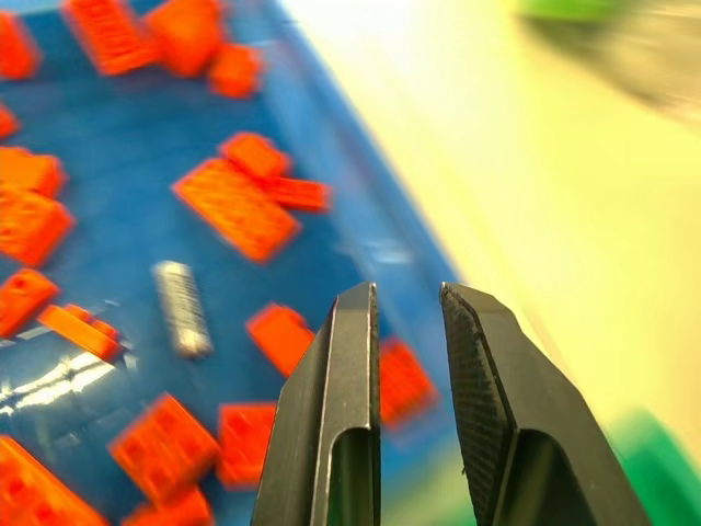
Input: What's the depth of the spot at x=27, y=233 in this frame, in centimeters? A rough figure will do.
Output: about 21 centimeters
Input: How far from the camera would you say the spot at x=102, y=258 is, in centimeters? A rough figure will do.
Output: about 22 centimeters
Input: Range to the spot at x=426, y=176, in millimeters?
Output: about 270 millimeters
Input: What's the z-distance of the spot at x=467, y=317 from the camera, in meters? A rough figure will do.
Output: about 0.08 meters
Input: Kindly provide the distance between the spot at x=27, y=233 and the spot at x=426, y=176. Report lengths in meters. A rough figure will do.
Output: about 0.22 meters
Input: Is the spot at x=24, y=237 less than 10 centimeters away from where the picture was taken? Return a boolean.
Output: false
